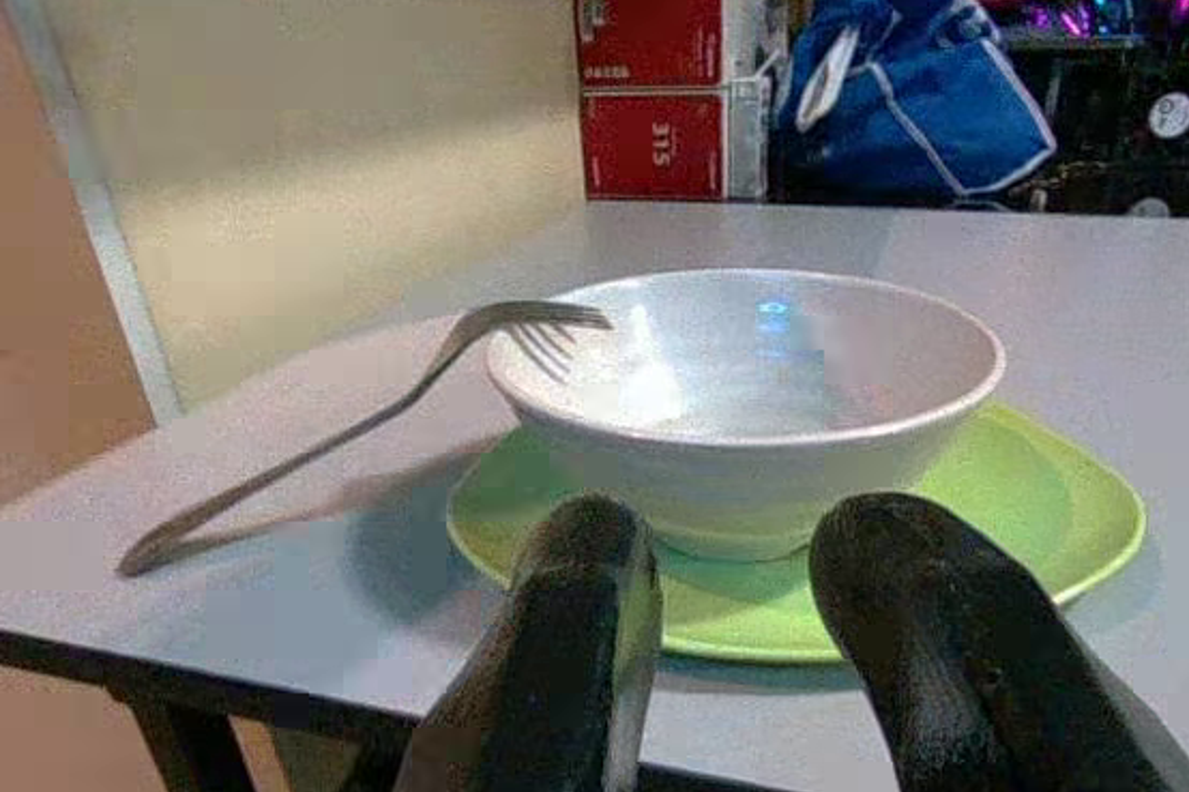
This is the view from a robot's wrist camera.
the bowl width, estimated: 11.8 centimetres
